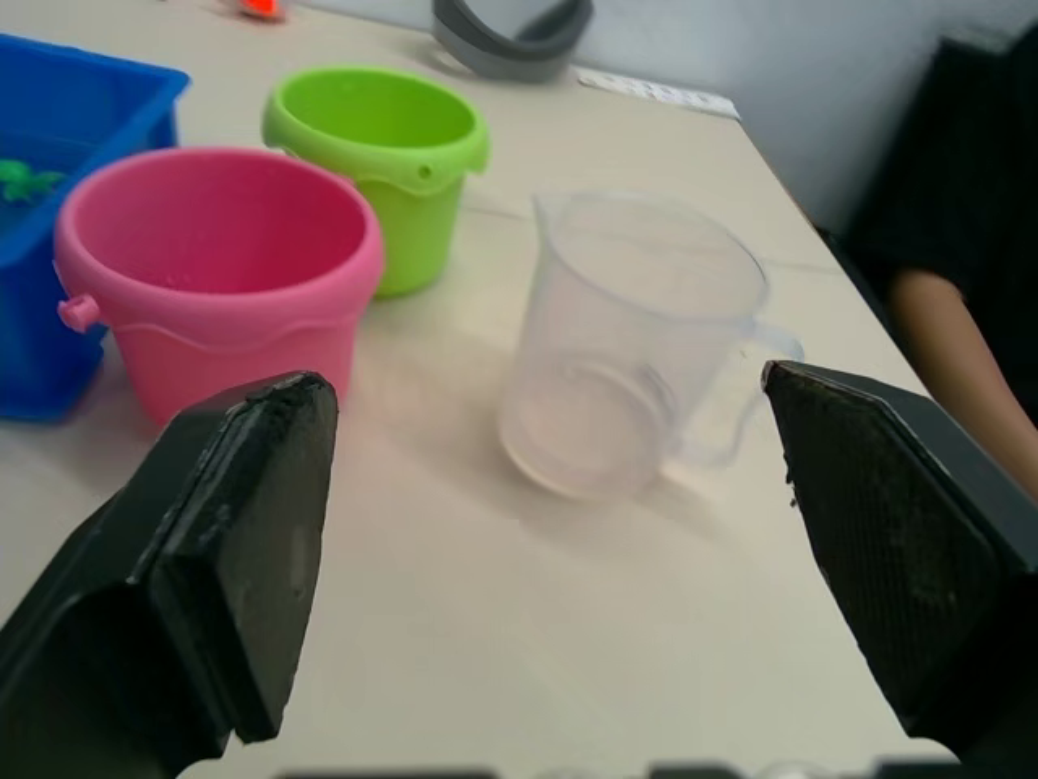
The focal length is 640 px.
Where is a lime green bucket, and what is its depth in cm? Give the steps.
Position in the image: (394, 130)
Edges: (328, 68), (451, 235)
Apparent span = √((451 − 328)² + (235 − 68)²) = 207 px
Physical span ≈ 10.9 cm
Depth = focal length × physical span ÷ apparent span = 640 × 10.9 ÷ 207 = 33.7 cm
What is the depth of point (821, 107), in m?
0.800
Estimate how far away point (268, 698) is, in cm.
6.7
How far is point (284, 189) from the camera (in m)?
0.263
